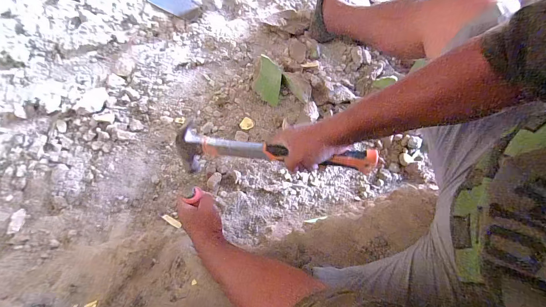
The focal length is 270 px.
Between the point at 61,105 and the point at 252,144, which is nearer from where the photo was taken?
the point at 252,144

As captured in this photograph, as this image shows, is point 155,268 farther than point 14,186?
No

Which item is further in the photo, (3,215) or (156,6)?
(156,6)

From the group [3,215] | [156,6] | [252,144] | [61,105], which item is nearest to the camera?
[252,144]

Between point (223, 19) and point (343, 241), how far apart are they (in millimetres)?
774

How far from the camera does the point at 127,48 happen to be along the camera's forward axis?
34.29 inches

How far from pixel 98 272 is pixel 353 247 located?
490 millimetres

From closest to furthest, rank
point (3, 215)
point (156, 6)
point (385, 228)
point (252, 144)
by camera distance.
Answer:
point (252, 144) < point (385, 228) < point (3, 215) < point (156, 6)

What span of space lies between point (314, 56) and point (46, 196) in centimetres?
80.3

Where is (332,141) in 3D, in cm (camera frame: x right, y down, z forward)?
(8.8, -1.8, 40.4)

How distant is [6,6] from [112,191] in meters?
0.808

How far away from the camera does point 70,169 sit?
27.39 inches

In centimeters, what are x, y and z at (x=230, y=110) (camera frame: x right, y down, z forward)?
(-12.0, -12.0, 76.8)

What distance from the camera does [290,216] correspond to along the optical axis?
0.683 metres

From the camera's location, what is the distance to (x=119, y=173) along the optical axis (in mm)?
709

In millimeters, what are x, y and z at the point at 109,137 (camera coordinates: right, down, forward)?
(-441, -42, 736)

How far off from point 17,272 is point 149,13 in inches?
31.96

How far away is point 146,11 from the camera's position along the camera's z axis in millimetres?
920

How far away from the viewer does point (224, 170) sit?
70.0 centimetres

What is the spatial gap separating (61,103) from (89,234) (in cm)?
40.8

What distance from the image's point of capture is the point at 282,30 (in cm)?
83.5

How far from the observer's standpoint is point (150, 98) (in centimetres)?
79.5

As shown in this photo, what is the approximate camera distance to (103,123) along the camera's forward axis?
2.462 ft
